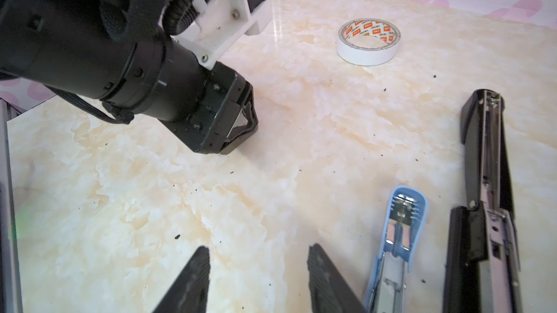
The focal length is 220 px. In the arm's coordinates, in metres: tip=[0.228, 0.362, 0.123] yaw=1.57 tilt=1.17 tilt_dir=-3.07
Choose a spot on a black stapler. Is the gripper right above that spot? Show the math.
Black stapler: at (486, 207)
Going straight down, the gripper lands at: (276, 291)
Error right in the image ≈ 0.173 m
Error up in the image ≈ 0.046 m
Image right, in the arm's axes = (cos(yaw), sin(yaw)) = (cos(1.57), sin(1.57)) = (0.001, 1.000)
Image up, in the arm's axes = (-sin(yaw), cos(yaw)) = (-1.000, 0.001)
Move = error right · image right + error up · image up = 0.173 · (0.001, 1.000) + 0.046 · (-1.000, 0.001) = (-0.046, 0.173) m
New position = tip + move = (0.228, 0.362) + (-0.046, 0.173) = (0.182, 0.535) m
Distance to move = √((-0.046)² + 0.173²) = 0.179 m
Lined up (within 0.02 m)? 0.179 ≥ 0.02, so no
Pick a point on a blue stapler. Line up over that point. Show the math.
Blue stapler: at (397, 233)
Going straight down, the gripper lands at: (276, 291)
Error right in the image ≈ 0.103 m
Error up in the image ≈ 0.033 m
Image right, in the arm's axes = (cos(yaw), sin(yaw)) = (cos(1.57), sin(1.57)) = (0.001, 1.000)
Image up, in the arm's axes = (-sin(yaw), cos(yaw)) = (-1.000, 0.001)
Move = error right · image right + error up · image up = 0.103 · (0.001, 1.000) + 0.033 · (-1.000, 0.001) = (-0.033, 0.103) m
New position = tip + move = (0.228, 0.362) + (-0.033, 0.103) = (0.195, 0.465) m
Distance to move = √((-0.033)² + 0.103²) = 0.108 m
Lined up to begin with (within 0.02 m)? 0.108 ≥ 0.02, so no
